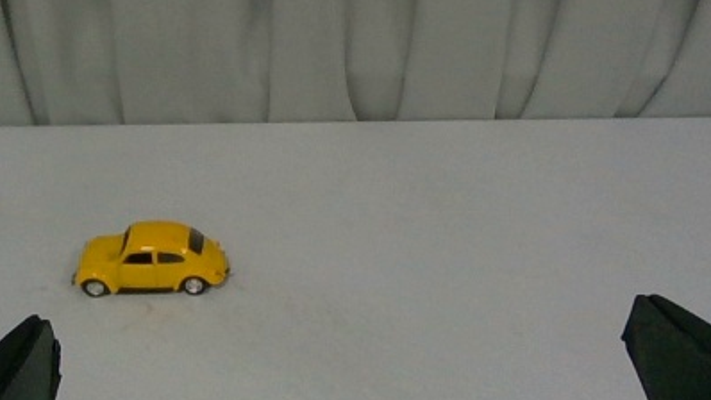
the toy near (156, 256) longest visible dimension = 10 centimeters
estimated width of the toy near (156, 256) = 5 centimeters
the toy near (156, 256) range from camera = 47 centimeters
